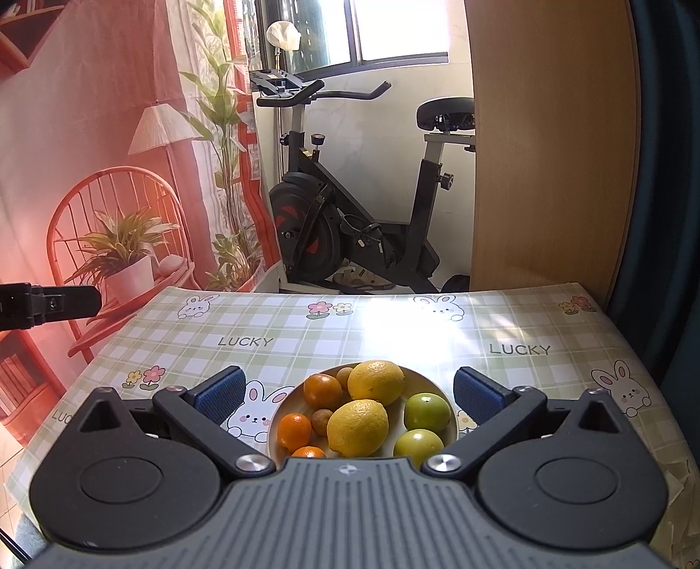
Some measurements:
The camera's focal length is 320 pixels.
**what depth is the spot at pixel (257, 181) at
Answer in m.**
1.225 metres

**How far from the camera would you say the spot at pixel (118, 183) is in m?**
0.624 metres

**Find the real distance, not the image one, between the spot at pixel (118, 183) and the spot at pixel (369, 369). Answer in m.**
0.732 metres

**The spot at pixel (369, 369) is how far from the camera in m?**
0.337 metres

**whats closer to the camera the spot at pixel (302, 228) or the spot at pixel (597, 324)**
the spot at pixel (597, 324)

